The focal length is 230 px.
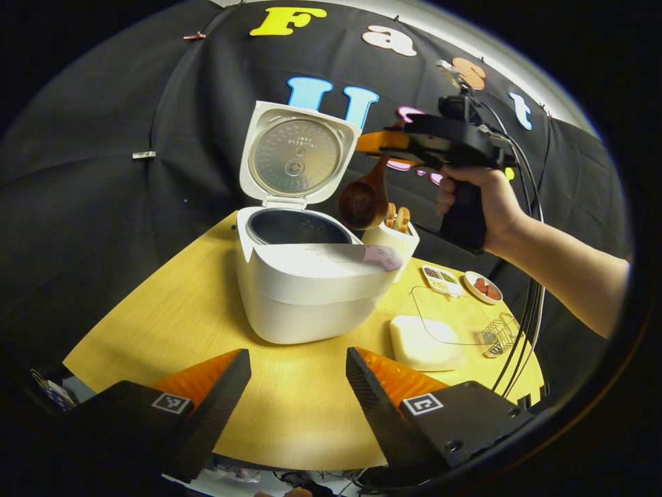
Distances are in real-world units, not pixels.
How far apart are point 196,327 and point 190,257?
24.2cm

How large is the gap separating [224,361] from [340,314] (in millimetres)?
218

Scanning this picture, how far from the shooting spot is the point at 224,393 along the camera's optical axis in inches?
3.19

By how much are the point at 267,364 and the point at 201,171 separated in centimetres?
76.8

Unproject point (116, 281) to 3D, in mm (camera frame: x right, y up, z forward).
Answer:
(-825, -145, 546)

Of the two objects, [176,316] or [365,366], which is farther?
[176,316]

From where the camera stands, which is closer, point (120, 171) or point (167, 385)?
point (167, 385)

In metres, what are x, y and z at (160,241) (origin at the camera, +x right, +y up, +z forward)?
(-0.700, 0.036, 0.713)

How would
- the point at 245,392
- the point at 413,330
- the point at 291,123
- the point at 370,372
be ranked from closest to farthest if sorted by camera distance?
the point at 370,372, the point at 245,392, the point at 291,123, the point at 413,330

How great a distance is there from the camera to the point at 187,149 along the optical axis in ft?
2.012

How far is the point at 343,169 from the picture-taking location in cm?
49.0

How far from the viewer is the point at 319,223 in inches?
19.65

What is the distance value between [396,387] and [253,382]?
0.262 metres

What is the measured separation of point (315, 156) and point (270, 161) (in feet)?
0.327

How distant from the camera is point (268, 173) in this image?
0.433 meters

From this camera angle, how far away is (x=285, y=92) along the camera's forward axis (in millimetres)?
583

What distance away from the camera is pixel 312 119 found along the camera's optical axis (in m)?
0.373

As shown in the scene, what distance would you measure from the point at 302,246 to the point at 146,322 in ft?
1.041

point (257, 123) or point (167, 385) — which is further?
point (257, 123)

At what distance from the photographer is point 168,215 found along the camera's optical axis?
70.0 cm

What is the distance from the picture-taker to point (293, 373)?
29.4 cm

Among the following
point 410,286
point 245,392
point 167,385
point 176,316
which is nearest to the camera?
point 167,385

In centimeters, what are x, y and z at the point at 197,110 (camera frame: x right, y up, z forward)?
(-45.5, 58.9, 54.2)
